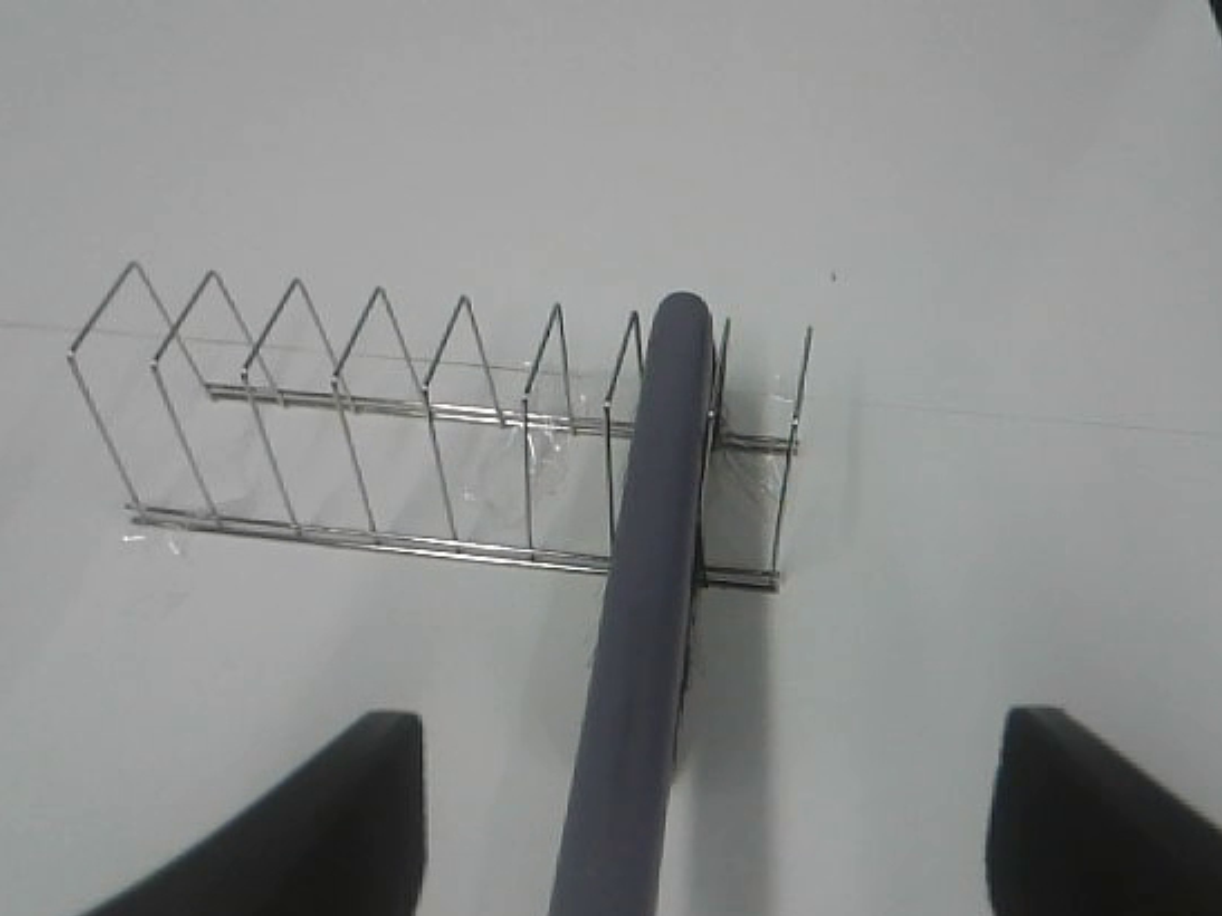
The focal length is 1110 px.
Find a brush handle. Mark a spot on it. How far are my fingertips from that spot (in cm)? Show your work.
Where the fingertips would meet: pixel (710, 787), depth ≈ 12.0 cm
Brush handle: pixel (631, 740), depth ≈ 34.0 cm
Ahead = object depth - fingertip depth = 34.0 - 12.0 = 22.0 cm
Right of the fingertips ≈ -2.4 cm
Down from the fingertips ≈ 4.3 cm
Total distance = sqrt(ahead^2 + right^2 + down^2) = sqrt(22.0^2 + (-2.4)^2 + 4.3^2) = 22.5 cm
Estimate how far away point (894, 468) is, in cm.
56.3
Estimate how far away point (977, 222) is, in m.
0.684
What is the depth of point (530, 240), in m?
0.660
